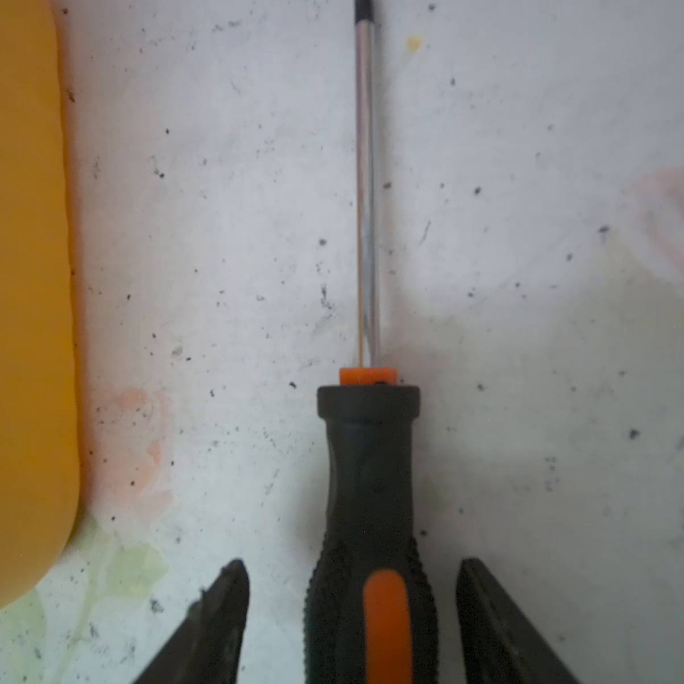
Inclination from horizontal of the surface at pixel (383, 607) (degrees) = 29
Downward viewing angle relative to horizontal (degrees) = 71
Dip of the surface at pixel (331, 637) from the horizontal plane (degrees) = 18
